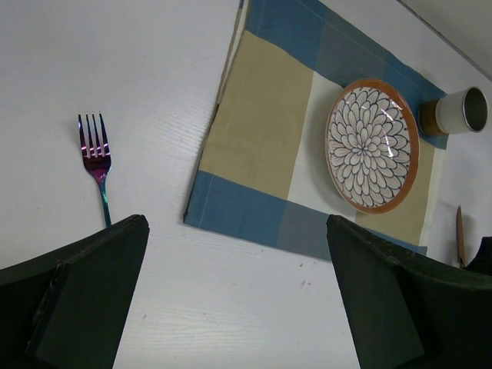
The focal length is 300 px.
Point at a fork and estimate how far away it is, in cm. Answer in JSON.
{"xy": [96, 159], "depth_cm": 31.0}
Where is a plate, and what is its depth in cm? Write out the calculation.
Position in the image: (371, 137)
Edge pixels: (372, 79), (372, 213)
Size in pixels = 213 - 79 = 134 px
Actual size ~ 20.4 cm
Distance from the camera = focal length * actual size / size in pixels = 300 * 20.4 / 134 = 45.7 cm
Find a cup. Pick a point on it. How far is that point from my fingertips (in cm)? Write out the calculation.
Where the fingertips would meet: at (236, 221), depth ~ 14.9 cm
Cup: at (462, 111), depth ~ 48.2 cm
Forward = object depth - fingertip depth = 48.2 - 14.9 = 33.3 cm
Right of the fingertips ~ 35.3 cm
Down from the fingertips ~ -14.1 cm
Distance = sqrt(forward**2 + right**2 + down**2) = sqrt(33.3**2 + 35.3**2 + (-14.1)**2) = 50.5 cm
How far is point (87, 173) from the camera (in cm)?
31.0
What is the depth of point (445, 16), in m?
0.571
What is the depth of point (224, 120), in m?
0.373
